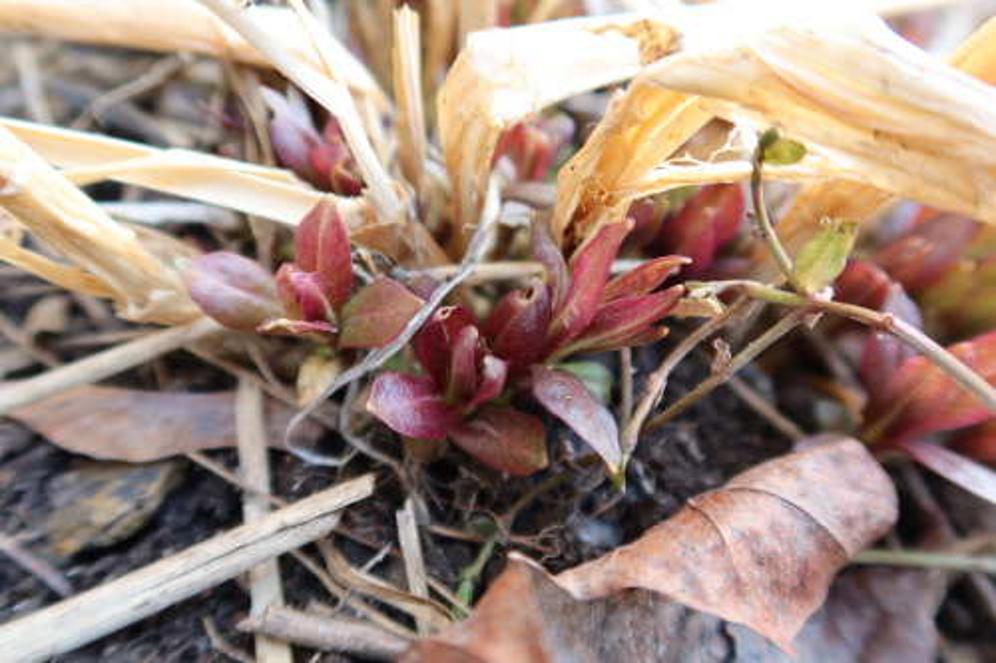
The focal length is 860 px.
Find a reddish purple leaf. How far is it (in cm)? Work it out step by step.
Location: (586, 285)
Edges: (548, 353), (618, 221)
Span in the image = sqrt((618 - 548)^2 + (353 - 221)^2) = 149 px
Real span ≈ 2.5 cm
Distance = focal length * real span / span in the image = 860 * 2.5 / 149 = 14.4 cm
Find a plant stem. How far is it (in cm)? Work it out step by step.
Location: (728, 369)
Edges: (644, 433), (805, 309)
Span in the image = sqrt((805 - 644)^2 + (433 - 309)^2) = 203 px
Real span ≈ 3.4 cm
Distance = focal length * real span / span in the image = 860 * 3.4 / 203 = 14.4 cm
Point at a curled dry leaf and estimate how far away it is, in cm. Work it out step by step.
Location: (698, 564)
Edges: (403, 660), (893, 492)
Span in the image = sqrt((893 - 403)^2 + (660 - 492)^2) = 518 px
Real span ≈ 8.7 cm
Distance = focal length * real span / span in the image = 860 * 8.7 / 518 = 14.4 cm
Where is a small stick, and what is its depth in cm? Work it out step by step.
Location: (325, 634)
Edges: (244, 620), (405, 648)
Span in the image = sqrt((405 - 244)^2 + (648 - 620)^2) = 163 px
Real span ≈ 2.8 cm
Distance = focal length * real span / span in the image = 860 * 2.8 / 163 = 14.8 cm
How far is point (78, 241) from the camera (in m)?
0.152
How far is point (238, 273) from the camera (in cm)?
16.0
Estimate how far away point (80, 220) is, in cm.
15.1
